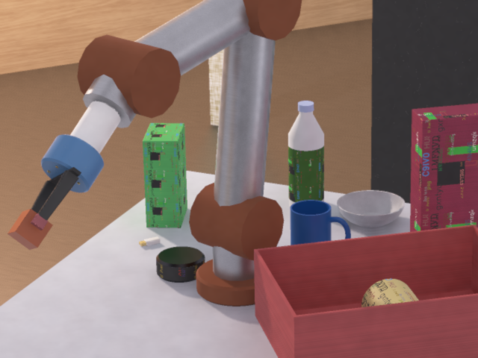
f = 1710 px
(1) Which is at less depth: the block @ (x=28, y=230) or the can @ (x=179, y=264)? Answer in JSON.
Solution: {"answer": "block"}
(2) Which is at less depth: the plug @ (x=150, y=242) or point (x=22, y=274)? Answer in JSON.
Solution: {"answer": "plug @ (x=150, y=242)"}
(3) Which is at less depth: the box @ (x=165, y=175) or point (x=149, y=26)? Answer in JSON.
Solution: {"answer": "box @ (x=165, y=175)"}
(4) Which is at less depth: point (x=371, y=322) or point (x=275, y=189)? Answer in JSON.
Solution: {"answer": "point (x=371, y=322)"}
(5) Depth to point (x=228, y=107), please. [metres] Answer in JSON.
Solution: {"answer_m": 2.79}
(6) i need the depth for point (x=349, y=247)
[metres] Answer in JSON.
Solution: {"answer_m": 2.81}
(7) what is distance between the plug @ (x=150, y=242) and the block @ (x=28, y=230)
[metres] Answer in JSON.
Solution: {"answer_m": 0.62}
